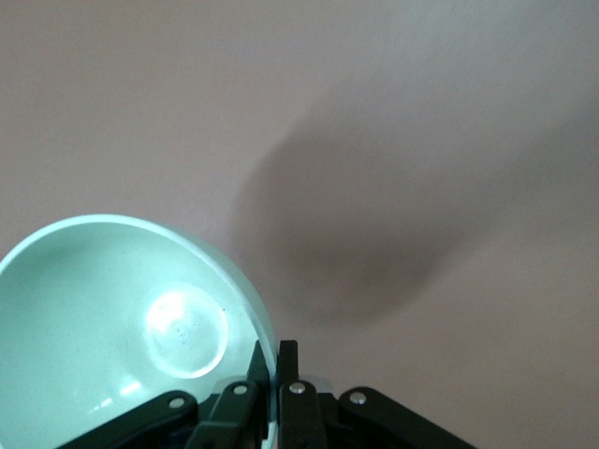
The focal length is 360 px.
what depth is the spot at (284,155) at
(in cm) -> 24.7
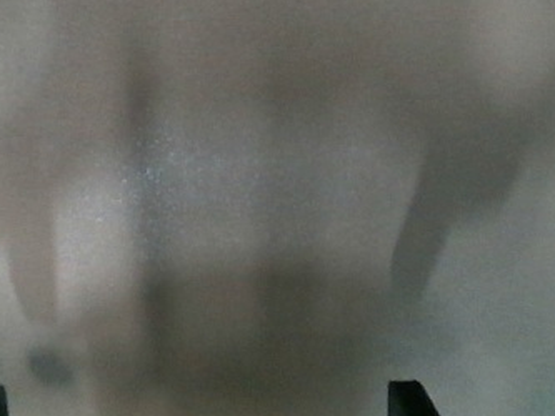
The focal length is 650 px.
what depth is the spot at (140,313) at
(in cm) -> 16.3
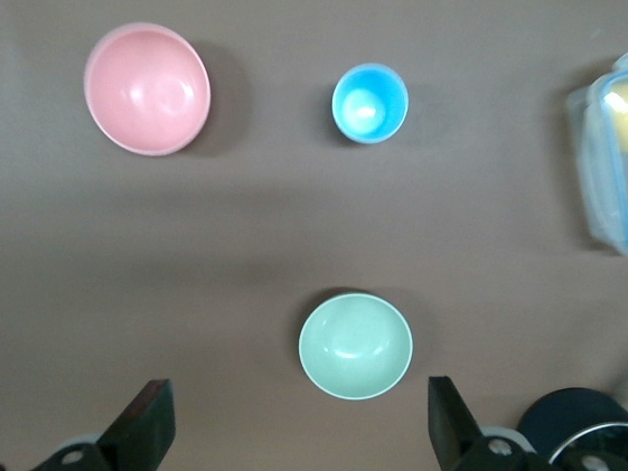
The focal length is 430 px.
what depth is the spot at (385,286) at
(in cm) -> 55.4
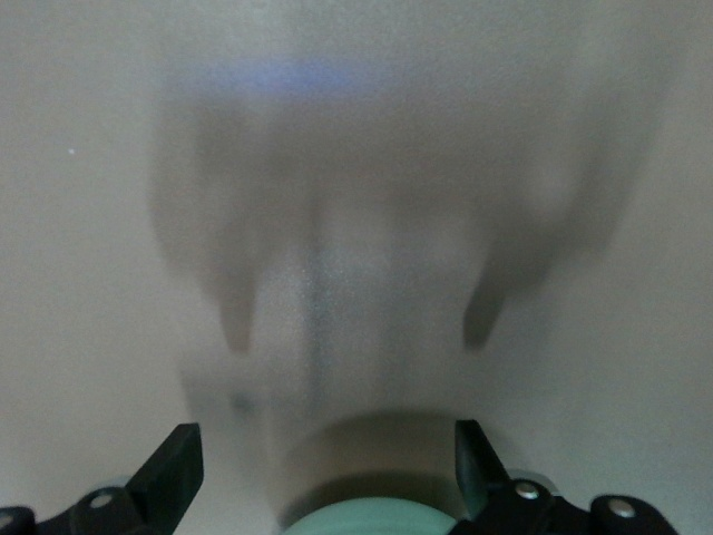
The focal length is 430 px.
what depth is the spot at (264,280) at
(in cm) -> 15.7
